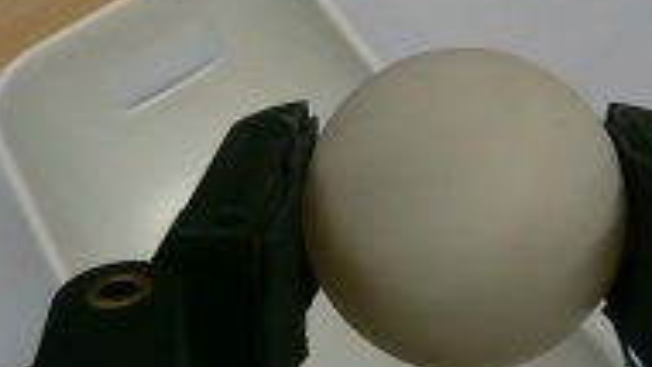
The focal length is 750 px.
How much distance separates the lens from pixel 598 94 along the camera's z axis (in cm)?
28.6

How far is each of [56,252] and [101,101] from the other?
68 mm

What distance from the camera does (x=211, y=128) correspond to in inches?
11.00

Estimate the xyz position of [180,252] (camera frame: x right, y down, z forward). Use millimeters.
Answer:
(-14, 7, 76)

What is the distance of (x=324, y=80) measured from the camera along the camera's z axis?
0.839ft

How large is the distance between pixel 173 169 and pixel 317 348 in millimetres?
85

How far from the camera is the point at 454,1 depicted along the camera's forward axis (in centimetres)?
31.8

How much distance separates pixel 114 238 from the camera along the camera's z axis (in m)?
0.278

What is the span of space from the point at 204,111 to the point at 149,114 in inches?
0.80

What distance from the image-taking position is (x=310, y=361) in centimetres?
26.0

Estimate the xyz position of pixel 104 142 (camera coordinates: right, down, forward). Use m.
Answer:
(-0.074, -0.014, 0.258)

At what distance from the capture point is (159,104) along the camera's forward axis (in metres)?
0.260

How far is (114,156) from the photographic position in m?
0.265

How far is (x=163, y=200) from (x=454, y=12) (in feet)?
0.474

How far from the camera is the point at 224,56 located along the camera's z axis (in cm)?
25.8

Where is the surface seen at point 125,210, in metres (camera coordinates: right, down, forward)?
(-0.073, 0.010, 0.282)
